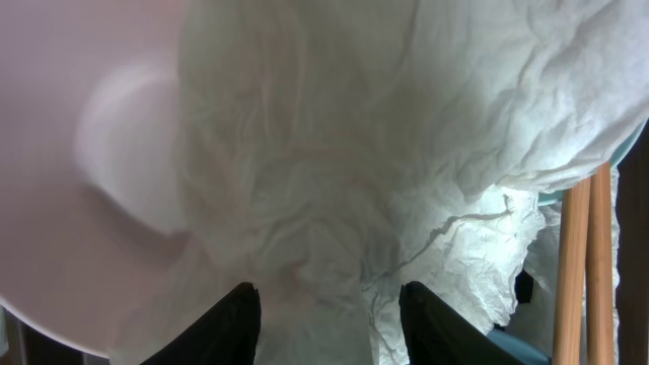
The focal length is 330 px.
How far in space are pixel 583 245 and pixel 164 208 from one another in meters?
0.154

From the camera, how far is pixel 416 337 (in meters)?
0.080

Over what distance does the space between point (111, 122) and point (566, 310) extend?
0.586 feet

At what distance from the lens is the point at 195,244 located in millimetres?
126

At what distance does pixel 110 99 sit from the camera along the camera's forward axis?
0.123 metres

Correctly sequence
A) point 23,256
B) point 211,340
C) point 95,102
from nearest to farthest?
point 211,340, point 23,256, point 95,102

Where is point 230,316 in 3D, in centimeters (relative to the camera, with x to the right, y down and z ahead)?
(-2.1, 3.0, 7.3)

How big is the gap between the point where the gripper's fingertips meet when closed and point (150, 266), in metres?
0.071

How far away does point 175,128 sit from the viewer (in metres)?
0.129

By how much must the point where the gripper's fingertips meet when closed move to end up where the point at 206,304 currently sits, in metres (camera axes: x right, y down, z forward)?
(-0.039, 0.006, 0.012)

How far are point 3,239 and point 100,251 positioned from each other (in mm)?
28

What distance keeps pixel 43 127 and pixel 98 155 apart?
0.019m

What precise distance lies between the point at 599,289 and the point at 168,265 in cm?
15.7

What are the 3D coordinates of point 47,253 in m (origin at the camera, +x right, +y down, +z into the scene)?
(-0.084, 0.021, 0.098)

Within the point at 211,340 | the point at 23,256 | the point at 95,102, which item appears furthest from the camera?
the point at 95,102

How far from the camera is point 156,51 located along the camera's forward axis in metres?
0.123

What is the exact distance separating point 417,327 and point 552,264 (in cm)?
9.3

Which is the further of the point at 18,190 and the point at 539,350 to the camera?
the point at 539,350

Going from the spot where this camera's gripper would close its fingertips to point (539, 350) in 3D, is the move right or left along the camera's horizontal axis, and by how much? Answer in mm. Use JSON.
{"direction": "right", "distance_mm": 82}

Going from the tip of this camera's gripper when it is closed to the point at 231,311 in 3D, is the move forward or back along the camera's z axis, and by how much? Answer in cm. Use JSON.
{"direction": "back", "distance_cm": 2.1}

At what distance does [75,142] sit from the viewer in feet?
0.387

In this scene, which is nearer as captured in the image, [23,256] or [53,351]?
[23,256]

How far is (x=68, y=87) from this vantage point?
11.4cm

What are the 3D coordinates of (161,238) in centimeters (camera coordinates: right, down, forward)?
(-6.6, 2.2, 13.0)

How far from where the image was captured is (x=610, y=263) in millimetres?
115

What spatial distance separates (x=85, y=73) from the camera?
4.55 inches

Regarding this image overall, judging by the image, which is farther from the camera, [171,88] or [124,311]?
[171,88]
